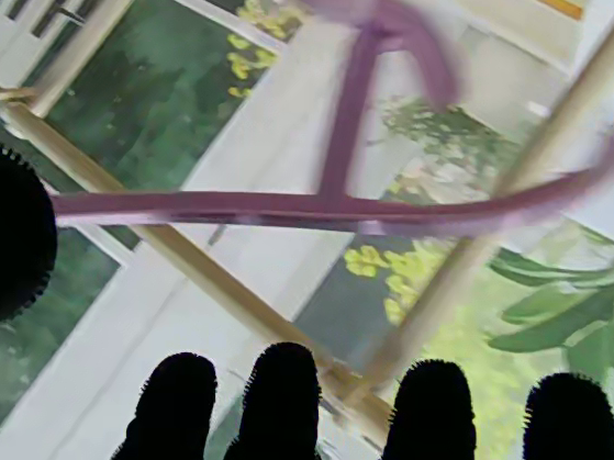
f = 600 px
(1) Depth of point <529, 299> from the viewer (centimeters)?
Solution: 45.5
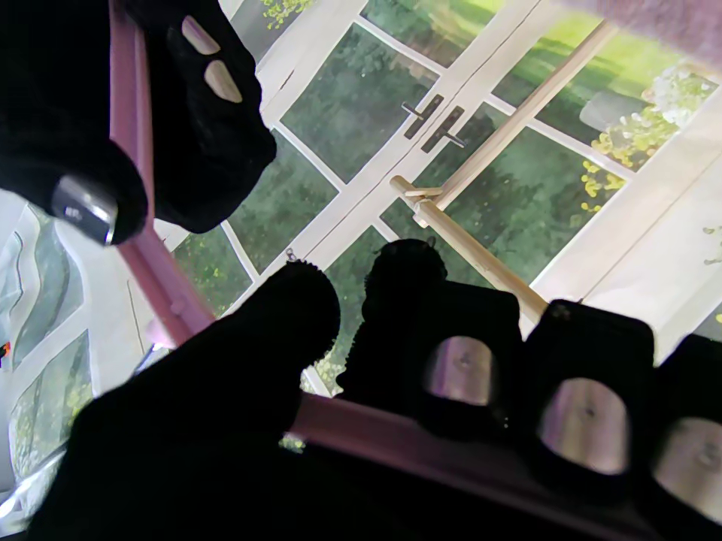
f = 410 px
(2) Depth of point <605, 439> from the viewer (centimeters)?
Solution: 5.9
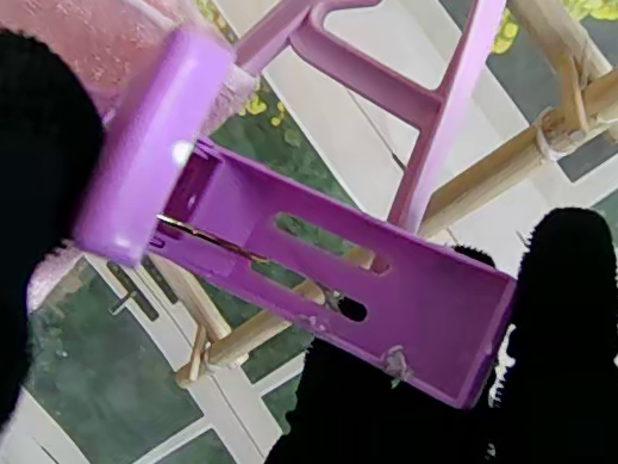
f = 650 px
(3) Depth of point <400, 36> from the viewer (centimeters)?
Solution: 46.4
